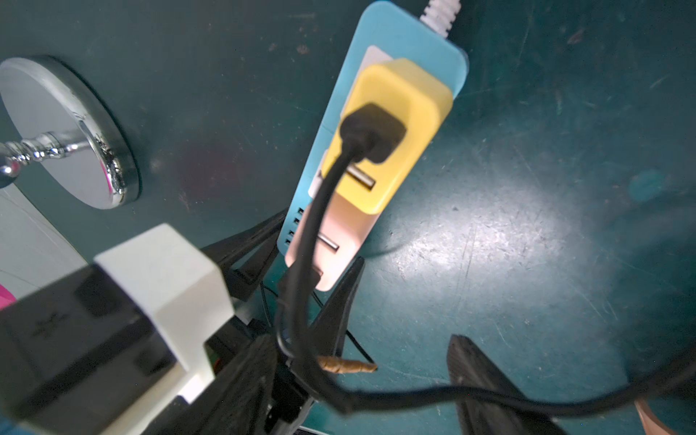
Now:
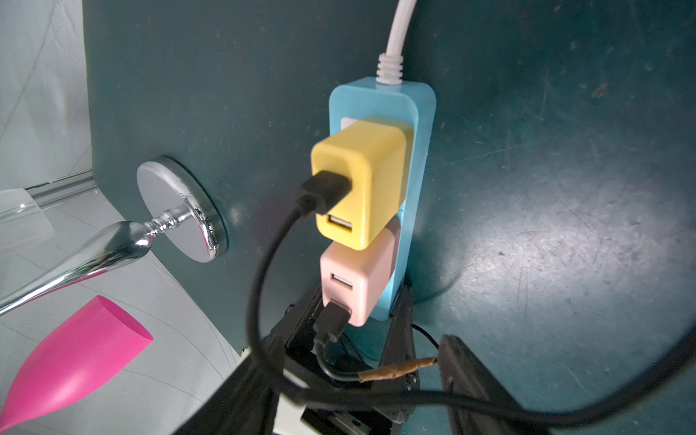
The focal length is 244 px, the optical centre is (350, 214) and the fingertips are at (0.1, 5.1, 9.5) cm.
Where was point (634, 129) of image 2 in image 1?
[596, 84]
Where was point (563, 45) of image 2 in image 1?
out of view
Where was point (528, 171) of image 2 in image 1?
[496, 119]
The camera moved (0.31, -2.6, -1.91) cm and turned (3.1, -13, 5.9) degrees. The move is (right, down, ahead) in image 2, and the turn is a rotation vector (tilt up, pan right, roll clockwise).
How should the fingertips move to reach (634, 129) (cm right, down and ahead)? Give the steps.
Same point in image 1: (596, 84)
Lens distortion: small
Without the rotation = (596, 84) rotated by (-3.1, 13, -5.9) degrees = (709, 29)
Shift in y = 29 − 129 = -100 px
Pixels from centre = 29 − 214 = -185 px
Depth = (focal length × move down − pixels from centre × move ahead) / shift = (244 × (-2.6) − (-185) × (-1.91)) / (-100) = (-634.4 − 353.35) / (-100) = -987.75 / (-100) = 9.9 cm
Right of the camera ≈ 11.5 cm
Down from the camera ≈ -3.2 cm
Offset = (right, down, depth) − fingertips = (11.5, -3.2, 9.9) − (0.1, 5.1, 9.5) = (11.4, -8.3, 0.4) cm
Between the fingers? no
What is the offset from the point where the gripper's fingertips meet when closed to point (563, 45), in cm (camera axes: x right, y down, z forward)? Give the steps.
Same point in image 1: out of view, so can't triangulate
Estimated depth ≈ 9.9 cm
Right of the camera ≈ 8.7 cm
Down from the camera ≈ -6.4 cm
Offset = (right, down, depth) − fingertips = (8.7, -6.4, 9.9) − (0.1, 5.1, 9.5) = (8.6, -11.5, 0.4) cm
Between the fingers? no
